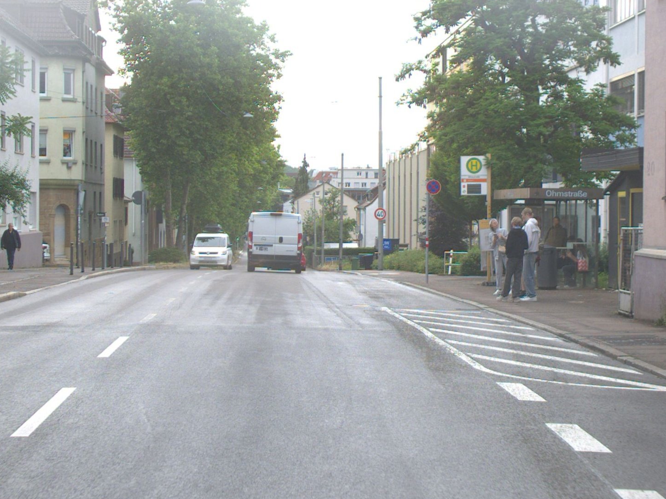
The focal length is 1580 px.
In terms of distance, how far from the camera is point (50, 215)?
69.6 metres

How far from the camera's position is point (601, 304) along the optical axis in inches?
1250

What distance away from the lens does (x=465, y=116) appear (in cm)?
4549

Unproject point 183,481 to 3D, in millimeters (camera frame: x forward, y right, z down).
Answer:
(8967, -850, 1315)

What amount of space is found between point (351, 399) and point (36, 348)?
5.68m

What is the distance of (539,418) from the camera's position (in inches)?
507

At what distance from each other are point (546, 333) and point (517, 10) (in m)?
23.8

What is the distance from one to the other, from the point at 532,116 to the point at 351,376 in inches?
1138

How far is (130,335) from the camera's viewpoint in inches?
779

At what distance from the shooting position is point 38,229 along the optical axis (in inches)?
2592

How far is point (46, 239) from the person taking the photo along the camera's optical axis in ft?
220

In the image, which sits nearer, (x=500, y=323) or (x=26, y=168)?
(x=500, y=323)

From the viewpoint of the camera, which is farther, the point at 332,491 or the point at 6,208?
the point at 6,208

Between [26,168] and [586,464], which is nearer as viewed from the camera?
[586,464]

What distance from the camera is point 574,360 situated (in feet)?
63.4

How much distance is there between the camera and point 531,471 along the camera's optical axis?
10.0 m

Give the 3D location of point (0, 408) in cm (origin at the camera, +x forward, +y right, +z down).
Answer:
(1233, -261, 124)

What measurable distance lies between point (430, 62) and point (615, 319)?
21728mm

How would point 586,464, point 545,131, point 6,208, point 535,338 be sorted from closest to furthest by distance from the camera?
point 586,464, point 535,338, point 545,131, point 6,208

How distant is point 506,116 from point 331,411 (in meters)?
32.1

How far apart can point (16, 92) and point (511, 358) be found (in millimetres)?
38398

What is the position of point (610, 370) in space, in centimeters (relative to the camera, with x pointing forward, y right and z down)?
(1799, 315, 136)

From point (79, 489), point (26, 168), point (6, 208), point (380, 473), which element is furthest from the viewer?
point (26, 168)
